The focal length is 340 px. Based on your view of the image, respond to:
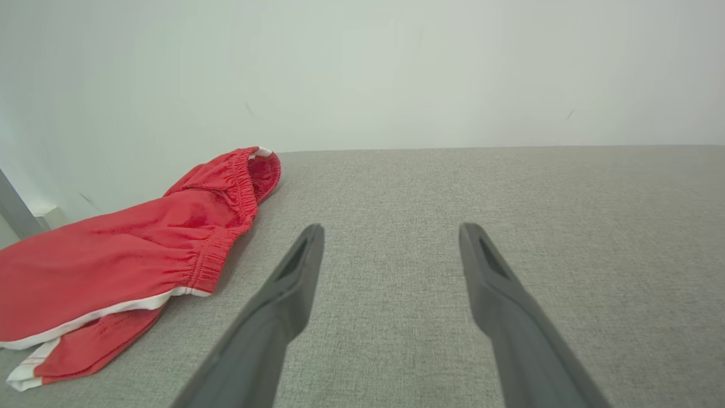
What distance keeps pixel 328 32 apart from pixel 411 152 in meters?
0.286

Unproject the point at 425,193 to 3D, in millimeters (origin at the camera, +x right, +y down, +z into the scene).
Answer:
(65, -10, 339)

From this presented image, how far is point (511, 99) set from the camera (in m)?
0.589

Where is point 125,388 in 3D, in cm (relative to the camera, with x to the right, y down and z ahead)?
(-14.5, 11.3, 20.1)

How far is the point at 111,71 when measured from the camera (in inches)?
26.38

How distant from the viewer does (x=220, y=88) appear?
65.7 centimetres

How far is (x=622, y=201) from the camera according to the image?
289 mm

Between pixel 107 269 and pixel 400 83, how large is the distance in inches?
20.24

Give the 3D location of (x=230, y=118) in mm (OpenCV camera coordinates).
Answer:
(-258, -168, 681)

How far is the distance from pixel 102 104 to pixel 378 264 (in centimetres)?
74.4

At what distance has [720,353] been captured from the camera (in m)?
0.163

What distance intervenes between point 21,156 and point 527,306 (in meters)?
1.108

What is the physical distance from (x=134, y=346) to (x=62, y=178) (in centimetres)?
82.2

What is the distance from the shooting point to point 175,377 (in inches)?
7.99

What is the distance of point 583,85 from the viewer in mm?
559

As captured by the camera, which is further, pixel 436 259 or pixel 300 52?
pixel 300 52

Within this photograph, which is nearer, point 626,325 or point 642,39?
point 626,325

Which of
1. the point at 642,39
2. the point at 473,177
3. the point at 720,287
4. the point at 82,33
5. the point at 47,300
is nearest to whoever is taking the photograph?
the point at 720,287

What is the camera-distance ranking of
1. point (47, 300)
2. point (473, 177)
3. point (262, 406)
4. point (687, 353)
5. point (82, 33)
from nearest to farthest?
point (262, 406), point (687, 353), point (47, 300), point (473, 177), point (82, 33)

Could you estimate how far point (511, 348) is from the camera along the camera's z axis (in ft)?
0.221

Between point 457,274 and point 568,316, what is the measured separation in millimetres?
76

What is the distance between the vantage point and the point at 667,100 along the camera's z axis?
544 mm

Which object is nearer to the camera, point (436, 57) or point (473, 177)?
point (473, 177)
